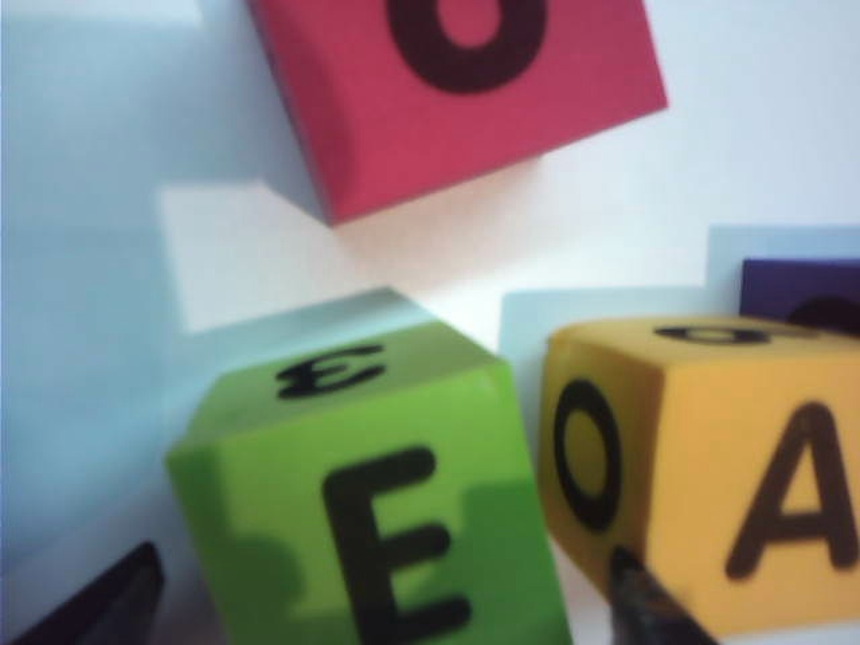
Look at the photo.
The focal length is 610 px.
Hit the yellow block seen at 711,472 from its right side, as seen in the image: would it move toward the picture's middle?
yes

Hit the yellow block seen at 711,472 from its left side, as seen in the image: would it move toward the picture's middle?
no

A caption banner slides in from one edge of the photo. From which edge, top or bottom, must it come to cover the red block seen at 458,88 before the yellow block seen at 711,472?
top

